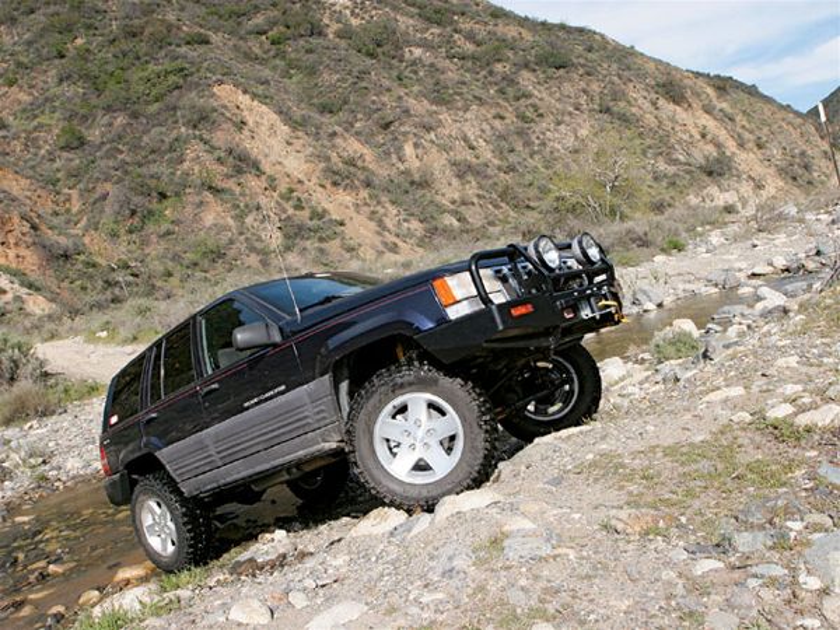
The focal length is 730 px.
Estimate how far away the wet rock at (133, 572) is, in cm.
593.8
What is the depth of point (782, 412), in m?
4.283
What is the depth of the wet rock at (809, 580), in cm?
266.4
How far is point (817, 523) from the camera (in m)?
3.053
